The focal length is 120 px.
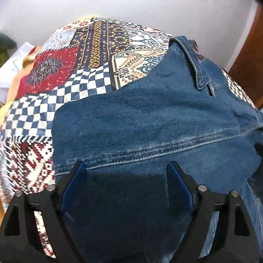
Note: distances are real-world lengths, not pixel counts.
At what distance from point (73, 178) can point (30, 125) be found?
0.474ft

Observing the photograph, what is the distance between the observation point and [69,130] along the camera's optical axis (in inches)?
4.96

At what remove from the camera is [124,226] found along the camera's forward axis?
3.51 inches

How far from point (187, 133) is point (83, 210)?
13.3 centimetres

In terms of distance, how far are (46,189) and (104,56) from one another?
314 millimetres

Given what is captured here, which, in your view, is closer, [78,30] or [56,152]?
[56,152]

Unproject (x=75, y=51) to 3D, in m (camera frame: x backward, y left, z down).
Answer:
(-0.278, 0.162, -0.234)

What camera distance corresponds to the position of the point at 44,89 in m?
0.189

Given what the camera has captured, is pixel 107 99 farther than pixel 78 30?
No

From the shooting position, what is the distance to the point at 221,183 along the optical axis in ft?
0.356

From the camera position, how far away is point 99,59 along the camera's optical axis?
0.857ft

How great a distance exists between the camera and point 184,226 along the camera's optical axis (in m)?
0.091

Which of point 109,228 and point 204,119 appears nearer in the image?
point 109,228

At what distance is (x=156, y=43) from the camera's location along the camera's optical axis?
1.213 feet

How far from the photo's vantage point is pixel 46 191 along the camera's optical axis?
61 mm

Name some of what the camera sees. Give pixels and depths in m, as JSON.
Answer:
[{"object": "patchwork bedspread", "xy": [78, 84], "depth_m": 0.189}, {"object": "blue denim jacket", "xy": [147, 125], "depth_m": 0.123}]

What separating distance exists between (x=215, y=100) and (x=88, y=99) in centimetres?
17.9

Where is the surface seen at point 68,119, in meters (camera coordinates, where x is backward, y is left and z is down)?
(-0.132, 0.074, -0.015)
